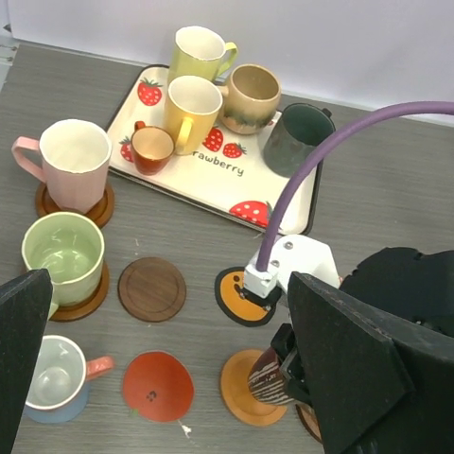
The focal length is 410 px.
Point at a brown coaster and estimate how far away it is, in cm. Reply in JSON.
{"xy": [151, 288], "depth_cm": 53.7}
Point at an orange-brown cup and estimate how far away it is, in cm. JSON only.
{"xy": [151, 141], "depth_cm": 59.6}
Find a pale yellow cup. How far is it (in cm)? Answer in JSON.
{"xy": [201, 47], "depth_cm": 65.8}
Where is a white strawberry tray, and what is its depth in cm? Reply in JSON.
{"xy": [221, 179], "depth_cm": 65.5}
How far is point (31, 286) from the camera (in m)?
0.128
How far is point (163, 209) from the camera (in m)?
0.608
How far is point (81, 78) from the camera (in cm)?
70.9
